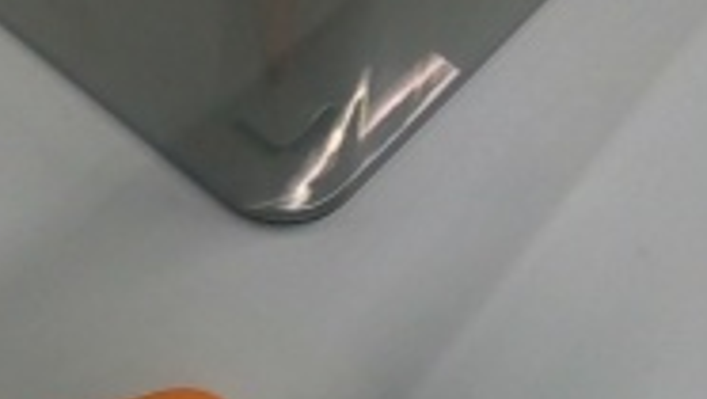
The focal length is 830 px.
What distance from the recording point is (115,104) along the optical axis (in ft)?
0.66

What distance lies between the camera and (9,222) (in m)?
0.19

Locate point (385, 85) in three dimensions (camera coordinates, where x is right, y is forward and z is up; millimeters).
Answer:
(7, 176, 25)

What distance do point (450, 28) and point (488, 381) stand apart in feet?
0.25

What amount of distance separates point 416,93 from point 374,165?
21 mm

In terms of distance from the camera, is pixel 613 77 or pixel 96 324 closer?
pixel 96 324

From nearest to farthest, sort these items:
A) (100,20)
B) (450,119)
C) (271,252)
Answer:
(100,20) → (271,252) → (450,119)

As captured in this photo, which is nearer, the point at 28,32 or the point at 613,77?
the point at 28,32

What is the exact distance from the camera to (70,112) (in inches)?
8.20

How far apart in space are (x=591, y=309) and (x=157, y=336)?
0.319ft

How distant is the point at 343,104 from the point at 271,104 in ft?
0.05

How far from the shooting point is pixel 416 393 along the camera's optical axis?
18.0cm

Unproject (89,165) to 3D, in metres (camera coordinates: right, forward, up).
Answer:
(-0.066, 0.201, 0.008)

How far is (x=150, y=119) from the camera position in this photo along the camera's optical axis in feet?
0.63

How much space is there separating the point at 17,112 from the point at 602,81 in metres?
0.16

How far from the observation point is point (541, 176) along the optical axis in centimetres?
21.3

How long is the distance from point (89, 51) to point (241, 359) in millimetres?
80

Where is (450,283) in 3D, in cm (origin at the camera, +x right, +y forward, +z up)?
(2.2, 19.4, -1.9)

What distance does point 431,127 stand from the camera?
0.713 feet

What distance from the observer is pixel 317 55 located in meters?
0.15

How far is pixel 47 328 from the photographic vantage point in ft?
0.58

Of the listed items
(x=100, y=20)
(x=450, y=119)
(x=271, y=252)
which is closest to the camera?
(x=100, y=20)

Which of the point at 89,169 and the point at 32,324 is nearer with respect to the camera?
the point at 32,324
